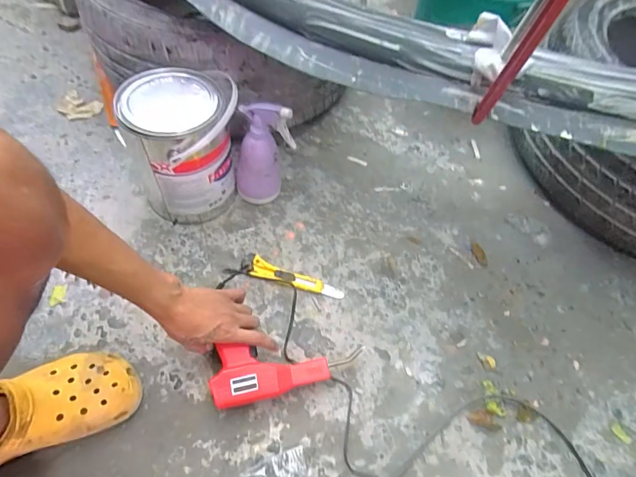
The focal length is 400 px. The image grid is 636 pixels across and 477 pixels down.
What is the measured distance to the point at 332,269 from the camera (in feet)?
2.302

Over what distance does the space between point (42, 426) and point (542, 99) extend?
0.741 metres

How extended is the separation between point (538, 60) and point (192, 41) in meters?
0.530

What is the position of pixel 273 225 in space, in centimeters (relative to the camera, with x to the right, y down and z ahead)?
(-8.2, -2.4, 73.6)

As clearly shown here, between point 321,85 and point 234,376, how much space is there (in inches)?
22.80

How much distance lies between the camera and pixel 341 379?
0.594 meters

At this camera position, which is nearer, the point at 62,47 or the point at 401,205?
the point at 401,205

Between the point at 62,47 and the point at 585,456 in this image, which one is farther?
the point at 62,47

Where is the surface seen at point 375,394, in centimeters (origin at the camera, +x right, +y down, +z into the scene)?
(8.5, 23.2, 59.3)

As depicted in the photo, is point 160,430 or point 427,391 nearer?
point 160,430

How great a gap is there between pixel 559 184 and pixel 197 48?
0.738 metres

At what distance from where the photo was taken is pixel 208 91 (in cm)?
62.1

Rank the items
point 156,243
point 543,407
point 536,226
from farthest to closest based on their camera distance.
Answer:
1. point 536,226
2. point 156,243
3. point 543,407

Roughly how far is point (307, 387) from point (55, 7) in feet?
3.777

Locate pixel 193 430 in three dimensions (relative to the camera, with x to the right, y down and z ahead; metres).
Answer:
(-0.170, 0.263, 0.545)

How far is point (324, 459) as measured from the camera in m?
0.538

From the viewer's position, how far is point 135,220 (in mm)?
705

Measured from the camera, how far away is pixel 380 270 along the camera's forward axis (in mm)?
708

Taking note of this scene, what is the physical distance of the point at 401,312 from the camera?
667mm

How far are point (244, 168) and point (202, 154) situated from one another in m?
0.110

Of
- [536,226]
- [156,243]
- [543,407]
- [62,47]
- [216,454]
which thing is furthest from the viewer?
[62,47]

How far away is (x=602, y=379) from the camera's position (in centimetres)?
63.2

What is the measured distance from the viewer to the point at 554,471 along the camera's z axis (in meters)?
0.552
